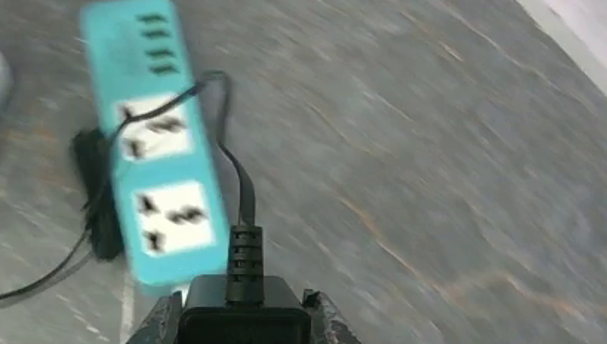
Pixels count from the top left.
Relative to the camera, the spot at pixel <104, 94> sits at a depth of 12.8 inches.
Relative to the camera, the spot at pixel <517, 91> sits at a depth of 16.1 inches.
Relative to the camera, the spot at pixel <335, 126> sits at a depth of 14.9 inches.
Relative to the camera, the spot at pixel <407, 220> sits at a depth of 14.3 inches.
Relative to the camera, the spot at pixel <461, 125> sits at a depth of 15.5 inches.
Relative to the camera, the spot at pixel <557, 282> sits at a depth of 14.4 inches.
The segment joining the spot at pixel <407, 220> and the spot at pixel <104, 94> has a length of 7.0 inches.
